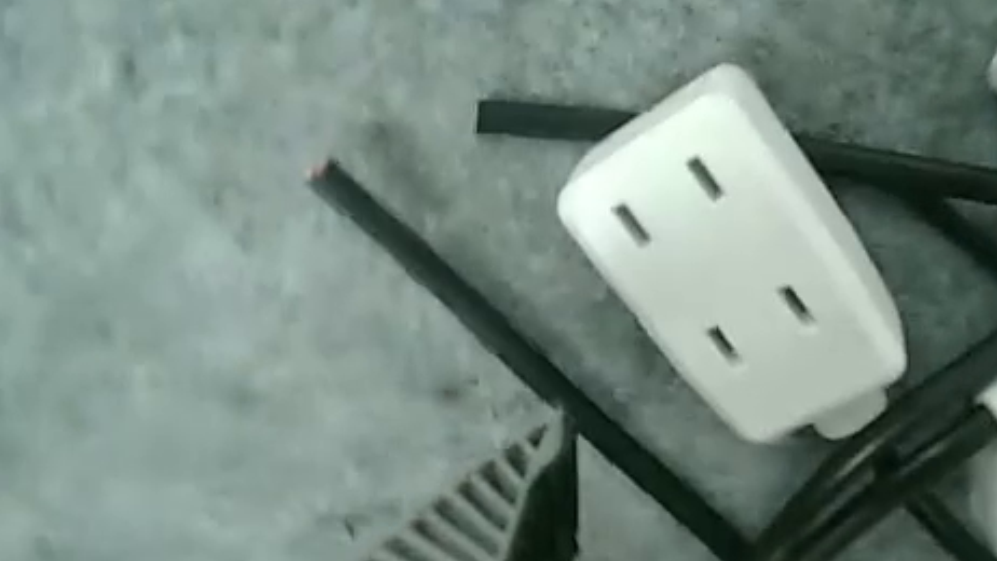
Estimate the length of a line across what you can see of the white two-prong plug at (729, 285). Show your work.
Physical size ≈ 3.2 cm
Edges: (655, 337), (838, 210)
Size in pixels = sqrt((838 - 655)^2 + (337 - 210)^2) = 223 px
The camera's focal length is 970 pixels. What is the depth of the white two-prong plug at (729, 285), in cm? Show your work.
Distance from the camera = focal length * physical size / size in pixels = 970 * 3.2 / 223 = 13.9 cm
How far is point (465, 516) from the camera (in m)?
0.10
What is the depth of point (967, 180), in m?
0.16
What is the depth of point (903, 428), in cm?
15.7
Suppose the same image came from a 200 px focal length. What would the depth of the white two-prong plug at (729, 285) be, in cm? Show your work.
Distance from the camera = focal length * physical size / size in pixels = 200 * 3.2 / 223 = 2.9 cm
